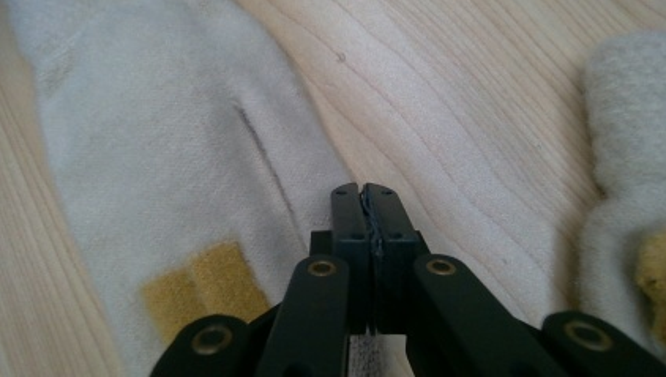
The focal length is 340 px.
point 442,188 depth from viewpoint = 4.6 inches.
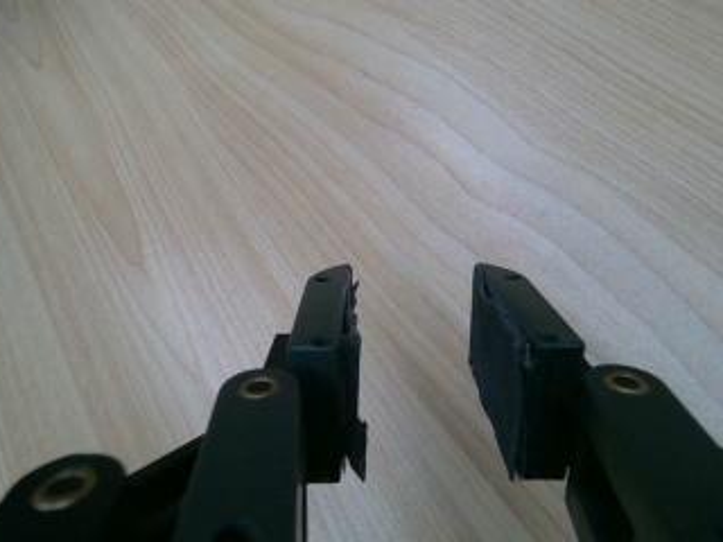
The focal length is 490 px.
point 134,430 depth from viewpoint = 6.1 inches.
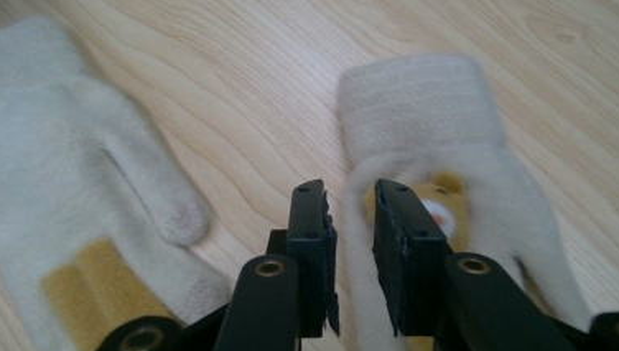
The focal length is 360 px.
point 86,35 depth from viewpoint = 8.5 inches.
